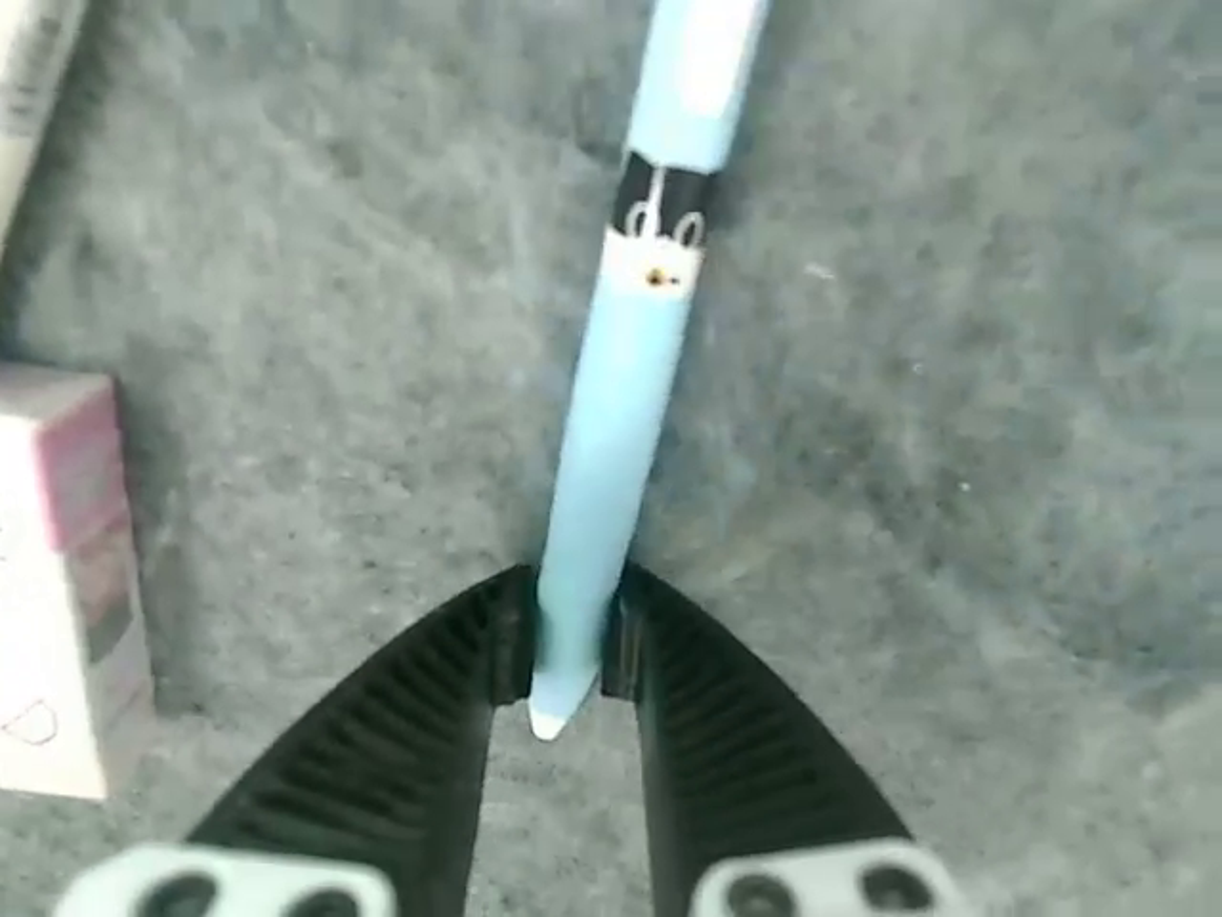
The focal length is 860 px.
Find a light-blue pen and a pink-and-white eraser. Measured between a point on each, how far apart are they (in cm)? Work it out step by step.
Light-blue pen: pixel (621, 411), depth ≈ 9.8 cm
Pink-and-white eraser: pixel (67, 574), depth ≈ 10.4 cm
Offset across the image ≈ 6.9 cm
Depth offset = 10.4 − 9.8 = 0.6 cm
Straight-line distance = √(offset across the image² + depth offset²) = √(6.9² + 0.6²) = 6.9 cm
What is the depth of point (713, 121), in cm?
8.4
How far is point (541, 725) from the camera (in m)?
0.13
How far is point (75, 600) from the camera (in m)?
0.11
